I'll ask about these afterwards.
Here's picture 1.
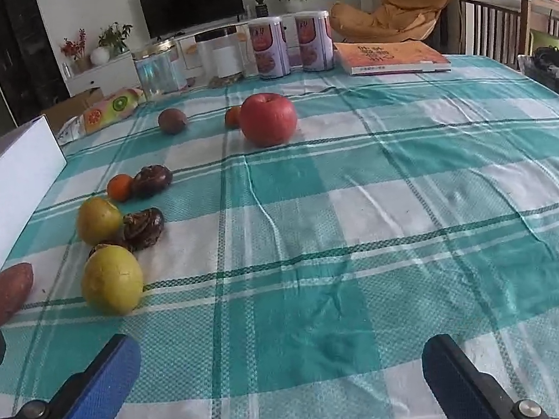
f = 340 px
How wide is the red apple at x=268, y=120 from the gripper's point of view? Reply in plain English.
Approximately 6.5 cm.
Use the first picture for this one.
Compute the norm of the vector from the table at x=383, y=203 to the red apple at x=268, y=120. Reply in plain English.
Estimated: 16.1 cm.
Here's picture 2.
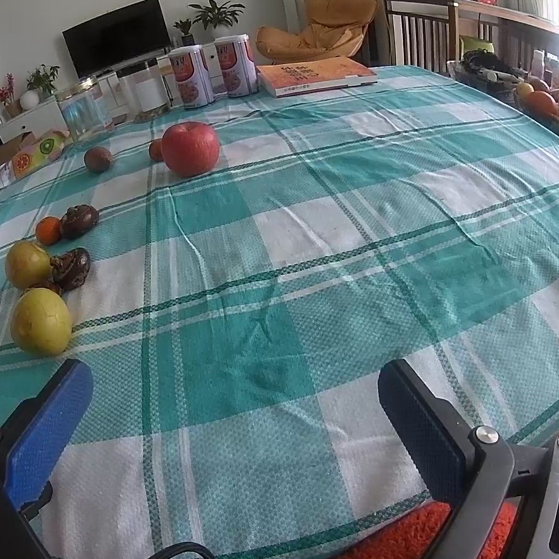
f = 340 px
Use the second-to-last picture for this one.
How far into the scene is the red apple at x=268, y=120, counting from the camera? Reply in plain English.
Looks like 35.3 cm.
